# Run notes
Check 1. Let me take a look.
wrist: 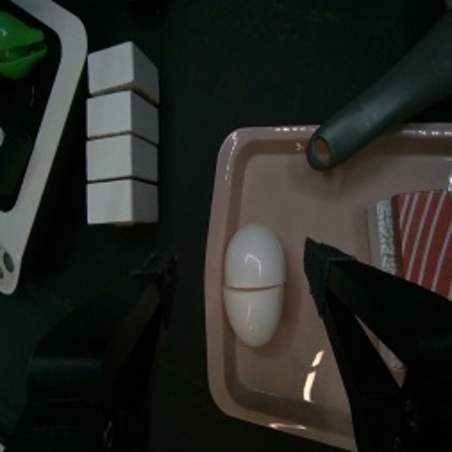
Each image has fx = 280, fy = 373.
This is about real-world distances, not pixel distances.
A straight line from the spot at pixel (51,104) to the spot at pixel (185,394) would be 0.208 metres long.
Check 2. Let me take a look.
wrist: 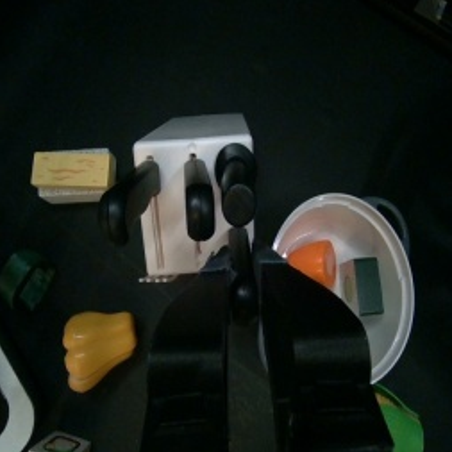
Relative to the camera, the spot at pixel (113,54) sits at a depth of 0.345 metres.
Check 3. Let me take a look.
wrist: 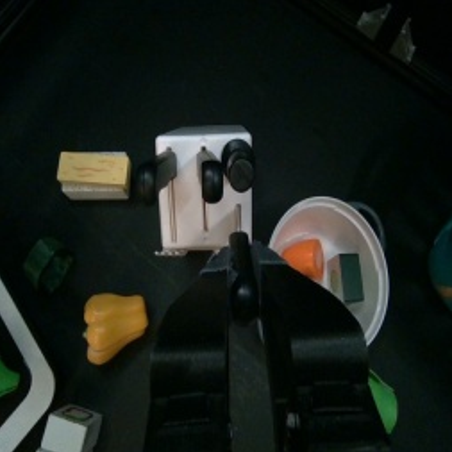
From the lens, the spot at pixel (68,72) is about 0.393 metres away.
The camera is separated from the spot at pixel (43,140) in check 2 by 0.330 metres.
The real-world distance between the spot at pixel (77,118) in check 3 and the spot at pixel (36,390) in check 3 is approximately 0.251 metres.
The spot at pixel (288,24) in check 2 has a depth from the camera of 0.337 metres.
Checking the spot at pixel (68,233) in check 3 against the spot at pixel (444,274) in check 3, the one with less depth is the spot at pixel (444,274) in check 3.
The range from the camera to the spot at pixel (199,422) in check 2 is 0.066 metres.
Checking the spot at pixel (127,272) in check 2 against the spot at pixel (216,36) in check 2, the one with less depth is the spot at pixel (127,272) in check 2.
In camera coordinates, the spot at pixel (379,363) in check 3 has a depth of 0.301 metres.
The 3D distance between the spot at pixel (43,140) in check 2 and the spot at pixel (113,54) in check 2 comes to 0.114 metres.
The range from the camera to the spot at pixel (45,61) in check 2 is 0.350 metres.
